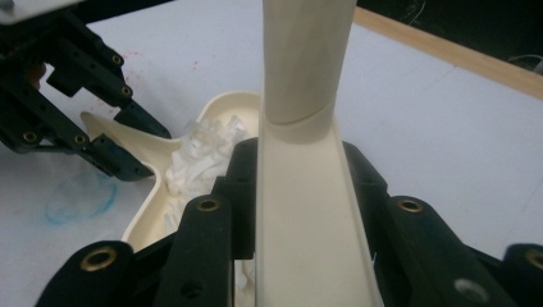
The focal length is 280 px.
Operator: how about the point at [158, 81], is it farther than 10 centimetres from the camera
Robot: yes
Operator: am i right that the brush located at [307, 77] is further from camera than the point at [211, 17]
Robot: no
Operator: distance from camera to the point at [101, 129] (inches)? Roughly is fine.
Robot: 8 inches
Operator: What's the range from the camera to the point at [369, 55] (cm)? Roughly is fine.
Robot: 35 centimetres
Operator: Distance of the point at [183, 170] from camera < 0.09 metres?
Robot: no
